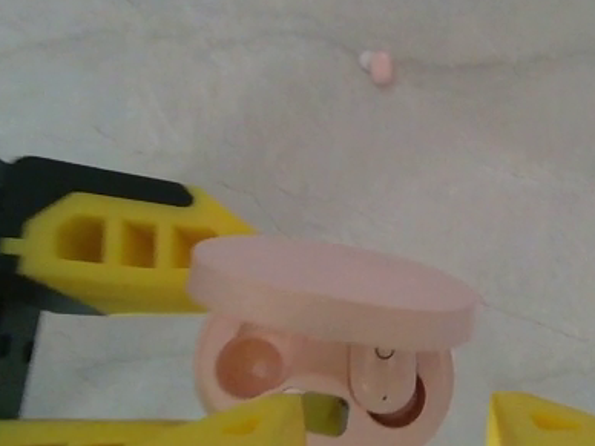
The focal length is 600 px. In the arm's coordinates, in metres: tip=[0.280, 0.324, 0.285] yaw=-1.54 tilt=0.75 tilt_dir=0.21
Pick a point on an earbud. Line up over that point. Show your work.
Earbud: pixel (382, 374)
Going straight down, the gripper lands at: (424, 406)
Error right in the picture ≈ -0.009 m
Error up in the picture ≈ 0.007 m
Picture right, in the arm's axes = (cos(yaw), sin(yaw)) = (cos(-1.54), sin(-1.54)) = (0.031, -1.000)
Picture up, in the arm's axes = (-sin(yaw), cos(yaw)) = (1.000, 0.031)
Move = error right * picture right + error up * picture up = -0.009 * (0.031, -1.000) + 0.007 * (1.000, 0.031) = (0.007, 0.009) m
New position = tip + move = (0.280, 0.324) + (0.007, 0.009) = (0.287, 0.333) m
Length of the move = sqrt(0.007^2 + 0.009^2) = 0.011 m
Lined up to begin with (within 0.02 m)? 0.011 < 0.02, so yes
